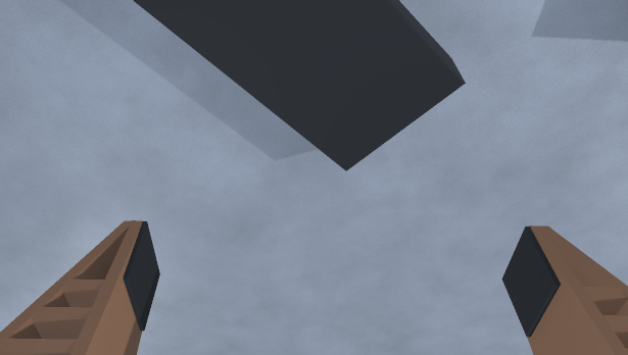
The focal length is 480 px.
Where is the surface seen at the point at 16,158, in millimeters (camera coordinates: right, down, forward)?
(-170, -11, 262)

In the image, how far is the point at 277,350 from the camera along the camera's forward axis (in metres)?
0.398

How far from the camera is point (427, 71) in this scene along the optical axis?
208 millimetres

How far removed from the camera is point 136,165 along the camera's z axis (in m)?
0.268

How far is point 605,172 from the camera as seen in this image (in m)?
0.282

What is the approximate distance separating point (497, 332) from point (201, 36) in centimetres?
32.4

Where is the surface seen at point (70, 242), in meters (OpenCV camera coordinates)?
(-0.161, 0.043, 0.308)

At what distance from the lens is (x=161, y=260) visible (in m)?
0.322

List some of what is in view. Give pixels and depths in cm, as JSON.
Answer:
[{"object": "box", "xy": [302, 31], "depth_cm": 19.3}]

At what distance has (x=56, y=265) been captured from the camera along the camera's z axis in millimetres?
323

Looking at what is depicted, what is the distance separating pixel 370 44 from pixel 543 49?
91 mm

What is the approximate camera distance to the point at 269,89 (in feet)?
0.690

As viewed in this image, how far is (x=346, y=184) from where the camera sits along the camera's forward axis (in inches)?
11.10
